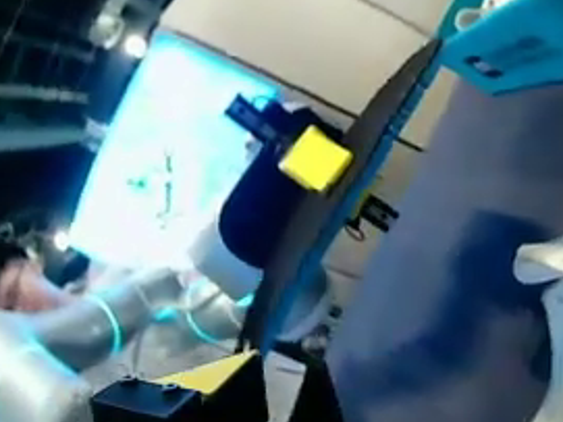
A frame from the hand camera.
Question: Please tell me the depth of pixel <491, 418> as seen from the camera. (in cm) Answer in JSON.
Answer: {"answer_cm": 35.8}

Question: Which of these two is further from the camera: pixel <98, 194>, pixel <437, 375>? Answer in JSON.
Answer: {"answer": "pixel <98, 194>"}

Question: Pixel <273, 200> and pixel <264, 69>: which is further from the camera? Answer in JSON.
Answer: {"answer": "pixel <264, 69>"}

